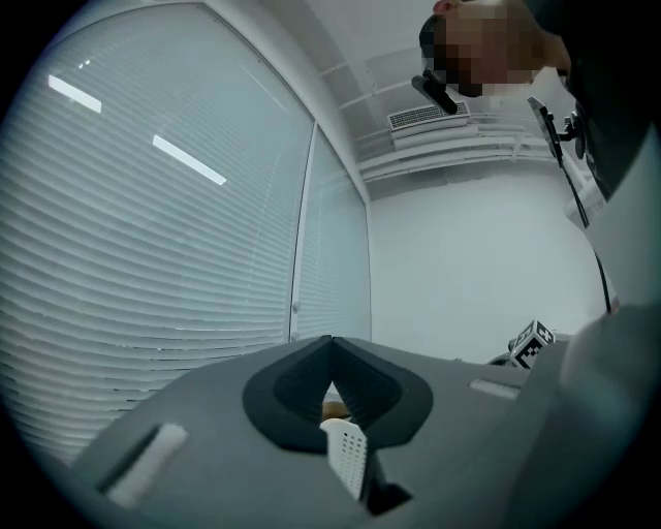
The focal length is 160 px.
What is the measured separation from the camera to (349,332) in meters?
0.981

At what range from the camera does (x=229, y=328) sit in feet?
1.128

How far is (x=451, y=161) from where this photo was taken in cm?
143.2

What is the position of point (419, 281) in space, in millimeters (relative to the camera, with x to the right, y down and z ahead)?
(950, 208, 1518)

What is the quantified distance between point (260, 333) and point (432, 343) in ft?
5.259

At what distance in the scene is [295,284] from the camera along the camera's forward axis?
56.4 centimetres

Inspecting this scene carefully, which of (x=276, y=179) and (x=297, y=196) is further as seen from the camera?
(x=297, y=196)

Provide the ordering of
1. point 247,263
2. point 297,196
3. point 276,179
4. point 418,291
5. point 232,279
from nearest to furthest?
point 232,279
point 247,263
point 276,179
point 297,196
point 418,291

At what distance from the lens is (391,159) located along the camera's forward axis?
158.2cm

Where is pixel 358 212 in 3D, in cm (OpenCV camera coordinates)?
(29.4, -51.5, 155.4)

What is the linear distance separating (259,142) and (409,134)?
5.865ft

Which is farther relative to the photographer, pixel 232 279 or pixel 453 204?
pixel 453 204

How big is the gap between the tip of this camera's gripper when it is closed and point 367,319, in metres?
1.390

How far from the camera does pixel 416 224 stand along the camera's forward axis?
1735mm

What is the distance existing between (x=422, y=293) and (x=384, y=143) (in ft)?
6.621

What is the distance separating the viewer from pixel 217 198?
346mm

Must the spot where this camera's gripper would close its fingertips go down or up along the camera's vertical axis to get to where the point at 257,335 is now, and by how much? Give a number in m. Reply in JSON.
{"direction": "down", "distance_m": 0.165}

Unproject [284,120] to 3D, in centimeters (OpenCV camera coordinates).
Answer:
(-23.4, -72.4, 61.3)

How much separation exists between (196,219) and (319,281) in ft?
1.813

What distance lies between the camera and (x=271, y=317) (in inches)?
18.54

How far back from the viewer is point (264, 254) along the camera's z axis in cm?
48.4

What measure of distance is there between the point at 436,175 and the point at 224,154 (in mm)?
2531

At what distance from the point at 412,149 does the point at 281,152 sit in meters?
1.665

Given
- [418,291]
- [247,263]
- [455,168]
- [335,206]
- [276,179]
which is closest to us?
[247,263]

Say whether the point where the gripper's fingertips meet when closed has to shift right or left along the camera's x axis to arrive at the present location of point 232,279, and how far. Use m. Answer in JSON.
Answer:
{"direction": "left", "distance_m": 0.268}

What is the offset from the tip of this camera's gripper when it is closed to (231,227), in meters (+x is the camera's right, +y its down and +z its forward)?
(-0.282, -0.149, 0.276)

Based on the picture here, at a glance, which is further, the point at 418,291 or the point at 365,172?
the point at 365,172
